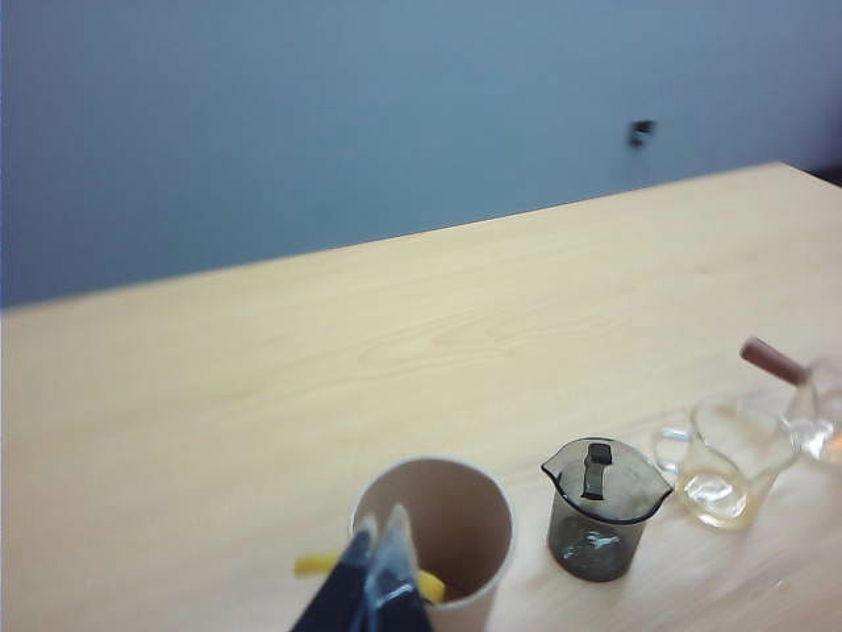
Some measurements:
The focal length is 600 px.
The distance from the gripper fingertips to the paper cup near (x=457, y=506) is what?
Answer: 8.5 inches
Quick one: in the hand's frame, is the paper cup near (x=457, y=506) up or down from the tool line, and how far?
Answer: down 5.9 inches
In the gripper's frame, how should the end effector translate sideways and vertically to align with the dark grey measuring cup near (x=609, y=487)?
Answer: right 4.4 inches; down 7.0 inches
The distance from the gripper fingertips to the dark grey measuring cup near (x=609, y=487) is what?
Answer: 11.2 inches
